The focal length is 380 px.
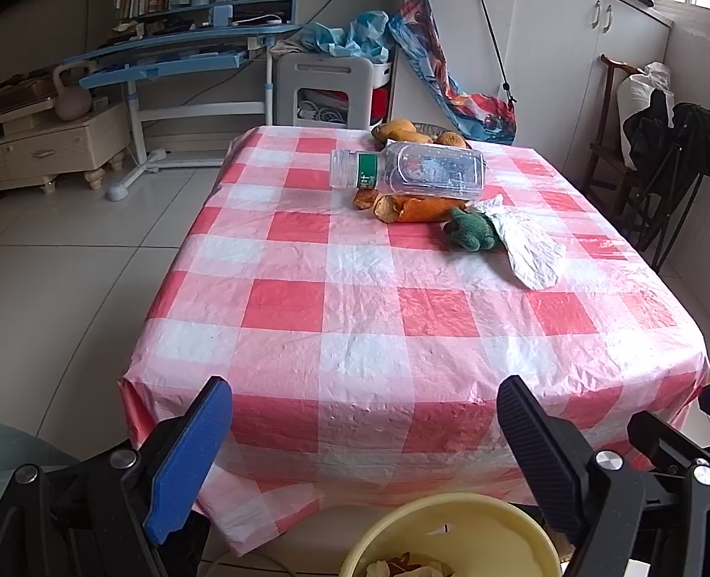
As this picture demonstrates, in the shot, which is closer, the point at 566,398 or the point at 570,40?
the point at 566,398

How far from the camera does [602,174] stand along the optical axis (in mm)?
1342

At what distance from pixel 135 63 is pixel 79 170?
0.574 meters

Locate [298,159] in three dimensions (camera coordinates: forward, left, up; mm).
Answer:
(477, 74, 168)

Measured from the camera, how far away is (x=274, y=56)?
3.729 feet

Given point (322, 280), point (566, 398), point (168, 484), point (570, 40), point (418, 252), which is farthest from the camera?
point (570, 40)

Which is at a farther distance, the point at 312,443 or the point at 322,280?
the point at 322,280

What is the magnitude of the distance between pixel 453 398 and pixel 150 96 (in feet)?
5.656

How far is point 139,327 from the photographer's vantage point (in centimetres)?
78.4

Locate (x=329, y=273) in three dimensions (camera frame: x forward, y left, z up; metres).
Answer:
(0.306, 0.021, 0.012)

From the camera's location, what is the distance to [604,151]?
1.217 m

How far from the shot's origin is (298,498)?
0.336 m

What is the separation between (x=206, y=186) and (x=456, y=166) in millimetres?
1190

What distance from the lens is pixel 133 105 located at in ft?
3.978

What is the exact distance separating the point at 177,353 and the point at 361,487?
19.9 cm

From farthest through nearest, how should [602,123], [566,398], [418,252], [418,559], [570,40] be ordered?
1. [602,123]
2. [570,40]
3. [418,559]
4. [418,252]
5. [566,398]

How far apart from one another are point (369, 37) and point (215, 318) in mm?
1184

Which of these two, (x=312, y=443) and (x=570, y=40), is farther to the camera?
(x=570, y=40)

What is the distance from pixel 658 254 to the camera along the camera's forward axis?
3.523 ft

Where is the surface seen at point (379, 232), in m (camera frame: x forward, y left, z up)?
(0.359, -0.023, 0.053)

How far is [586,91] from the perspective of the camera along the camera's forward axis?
3.865 feet

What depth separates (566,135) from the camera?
1315mm

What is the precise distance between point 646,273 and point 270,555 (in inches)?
24.79
